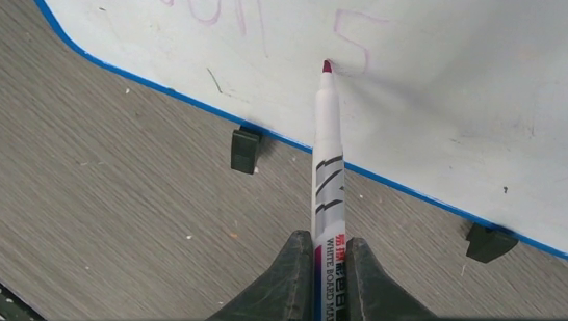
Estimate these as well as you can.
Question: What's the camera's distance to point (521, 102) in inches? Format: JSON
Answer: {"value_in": 5.5}

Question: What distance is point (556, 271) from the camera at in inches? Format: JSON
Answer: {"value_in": 9.7}

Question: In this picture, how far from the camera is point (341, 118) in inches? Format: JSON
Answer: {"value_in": 7.8}

